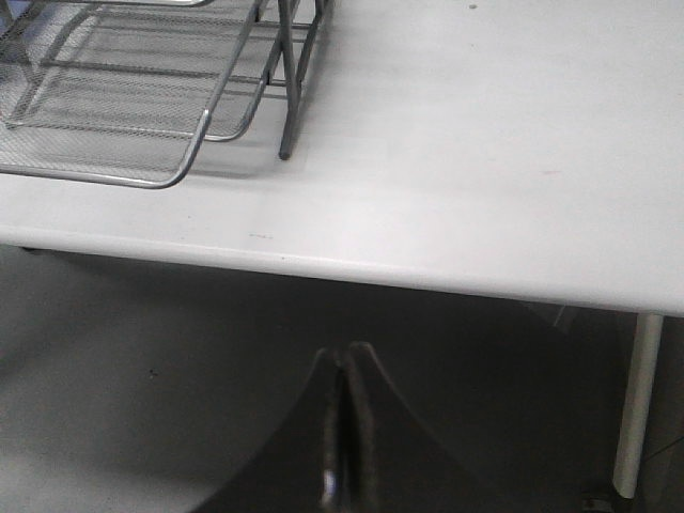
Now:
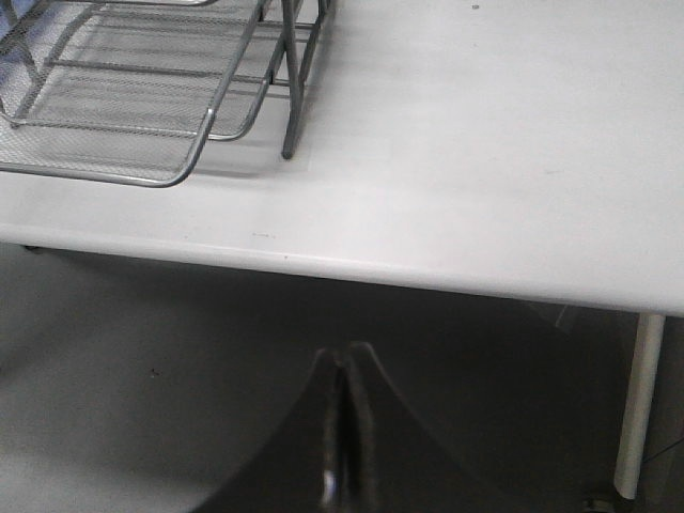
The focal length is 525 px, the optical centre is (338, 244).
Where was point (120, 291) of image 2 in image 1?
[118, 292]
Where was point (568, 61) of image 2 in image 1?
[565, 60]
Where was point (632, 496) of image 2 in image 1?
[630, 495]
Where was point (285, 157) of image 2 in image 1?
[282, 158]
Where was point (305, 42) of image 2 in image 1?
[302, 42]
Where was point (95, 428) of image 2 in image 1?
[94, 429]
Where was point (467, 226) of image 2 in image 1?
[465, 226]
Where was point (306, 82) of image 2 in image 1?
[303, 82]
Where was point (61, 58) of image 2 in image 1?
[57, 59]
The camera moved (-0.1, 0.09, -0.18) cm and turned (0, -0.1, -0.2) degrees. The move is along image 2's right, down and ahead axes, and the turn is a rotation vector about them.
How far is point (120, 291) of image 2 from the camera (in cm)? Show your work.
Match in image 1: (118, 292)
Lens distortion: small
Corrected for the turn = (118, 292) rotated by (0, 0.1, 0.2) degrees = (119, 291)
Disparity in x = 119 - 120 = -1 px, too small to triangulate
Estimated depth ~ 130.9 cm
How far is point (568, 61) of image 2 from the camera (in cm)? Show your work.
Match in image 1: (565, 60)
Lens distortion: small
Corrected for the turn = (565, 60) rotated by (0, 0.1, 0.2) degrees = (567, 61)
Disparity in x = 567 - 568 = -1 px, too small to triangulate
Estimated depth ~ 56.9 cm
